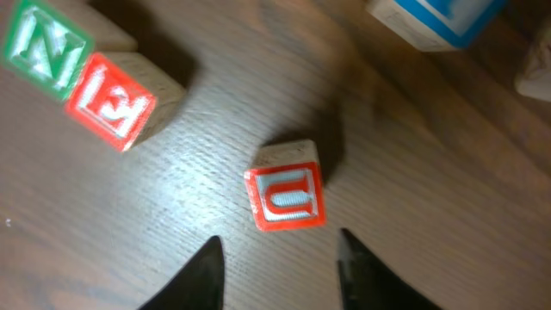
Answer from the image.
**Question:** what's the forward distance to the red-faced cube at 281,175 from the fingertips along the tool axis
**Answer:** about 2.7 centimetres

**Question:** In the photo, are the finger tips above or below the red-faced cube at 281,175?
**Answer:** below

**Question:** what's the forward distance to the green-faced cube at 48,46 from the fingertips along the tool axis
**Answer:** about 4.0 centimetres

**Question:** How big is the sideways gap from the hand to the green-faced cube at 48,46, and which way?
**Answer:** 8.6 centimetres left

